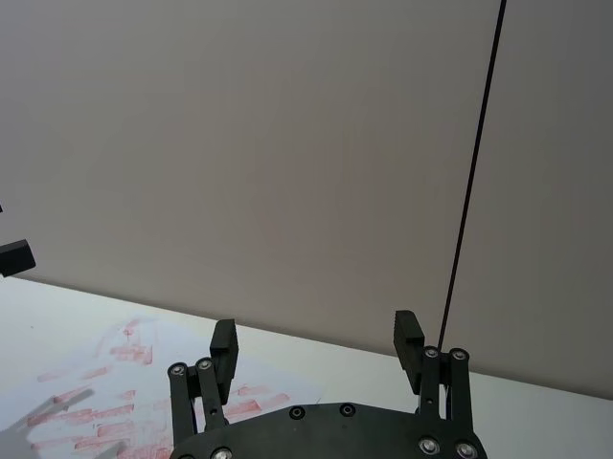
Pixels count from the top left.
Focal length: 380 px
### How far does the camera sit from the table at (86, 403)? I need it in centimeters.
About 38 centimeters

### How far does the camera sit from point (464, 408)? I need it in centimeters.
About 13 centimeters

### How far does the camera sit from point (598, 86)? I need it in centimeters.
About 29 centimeters

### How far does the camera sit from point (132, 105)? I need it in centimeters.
About 43 centimeters

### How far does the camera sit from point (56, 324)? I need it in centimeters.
About 49 centimeters

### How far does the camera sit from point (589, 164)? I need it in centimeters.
About 31 centimeters

